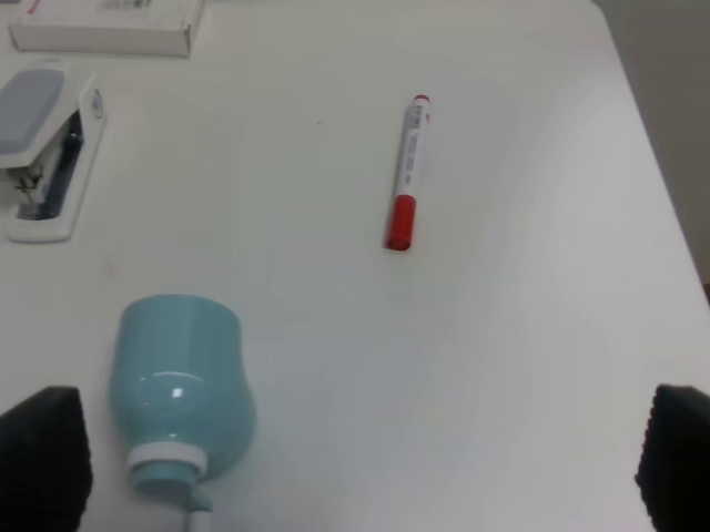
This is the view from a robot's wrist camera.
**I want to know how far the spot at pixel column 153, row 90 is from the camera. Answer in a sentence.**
The distance from the camera to the spot at pixel column 153, row 90 is 58.1 centimeters.

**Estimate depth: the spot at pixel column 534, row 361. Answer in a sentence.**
The spot at pixel column 534, row 361 appears at a camera distance of 41.3 centimeters.

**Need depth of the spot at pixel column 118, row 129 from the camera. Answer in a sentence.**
The spot at pixel column 118, row 129 has a depth from the camera of 54.8 centimeters.

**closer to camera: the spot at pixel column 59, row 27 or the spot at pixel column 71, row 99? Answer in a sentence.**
Of the spot at pixel column 71, row 99 and the spot at pixel column 59, row 27, the one nearer the lens is the spot at pixel column 71, row 99.

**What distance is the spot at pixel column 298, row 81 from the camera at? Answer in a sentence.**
The estimated depth of the spot at pixel column 298, row 81 from the camera is 58.9 centimeters.

